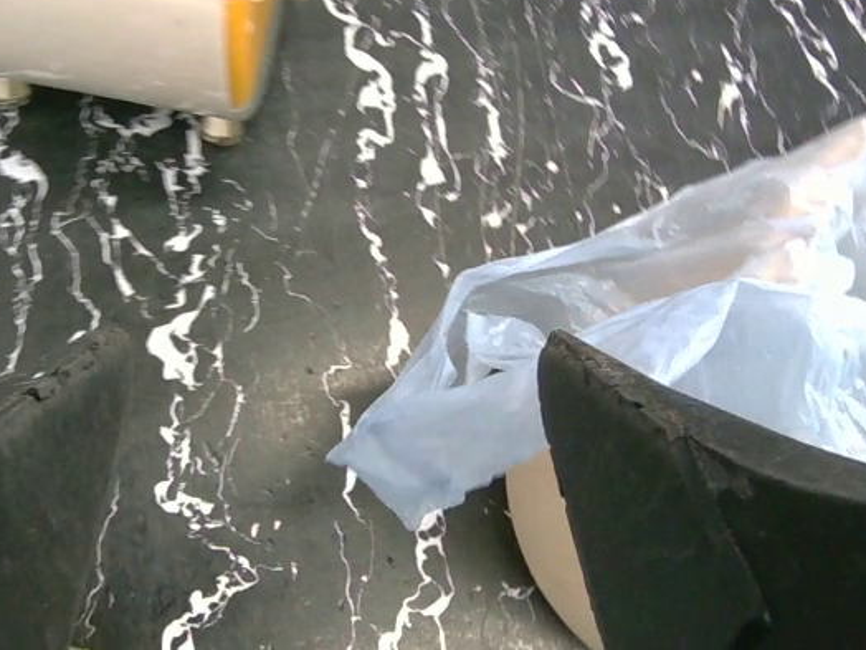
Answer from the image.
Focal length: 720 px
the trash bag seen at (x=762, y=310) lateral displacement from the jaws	Right by 8.3 cm.
